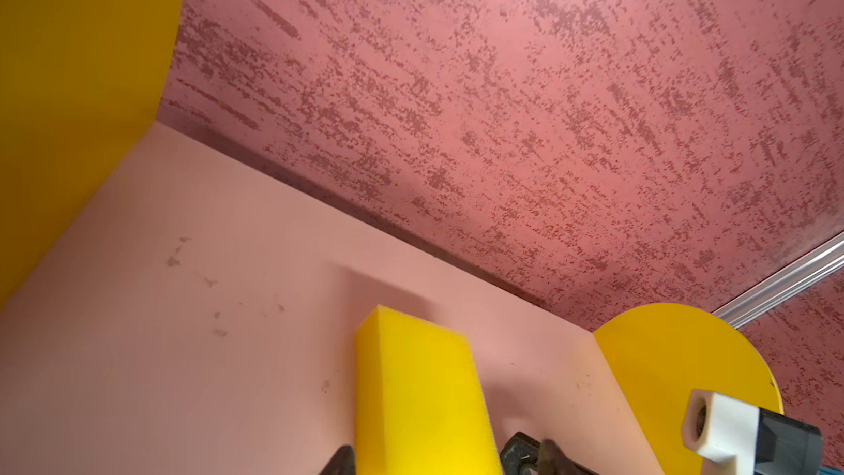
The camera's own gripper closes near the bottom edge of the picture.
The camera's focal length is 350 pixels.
Question: How much further along its pointing direction must the tool tip go to reach the level of the yellow sponge seen at [425, 443], in m?
Answer: ~0.049 metres

Question: Compute the lateral displacement of the yellow sponge seen at [425, 443] from the center of the fingertips. [m]
Answer: 0.009 metres left

